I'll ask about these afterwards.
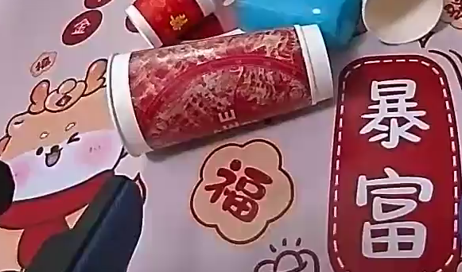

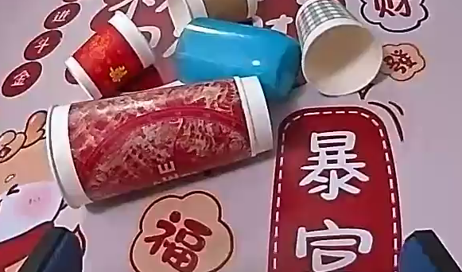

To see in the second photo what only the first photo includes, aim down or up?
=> Down.
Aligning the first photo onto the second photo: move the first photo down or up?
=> Down.
